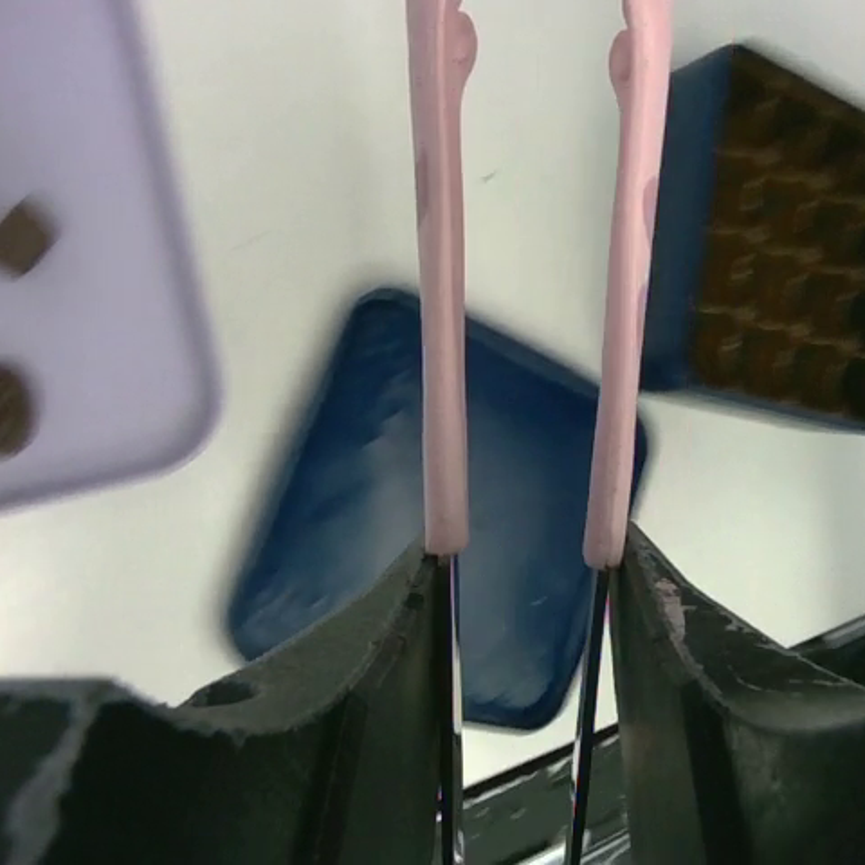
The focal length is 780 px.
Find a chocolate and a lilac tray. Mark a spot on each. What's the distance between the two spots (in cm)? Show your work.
Chocolate: at (2, 413), depth ≈ 28.0 cm
Lilac tray: at (98, 323), depth ≈ 30.6 cm
Difference across the image ≈ 4.1 cm
Depth difference = 30.6 − 28.0 = 2.6 cm
Distance = √(difference across the image² + depth difference²) = √(4.1² + 2.6²) = 4.9 cm
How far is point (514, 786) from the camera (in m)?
0.417
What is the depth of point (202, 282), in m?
0.326
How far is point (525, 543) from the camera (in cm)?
40.9
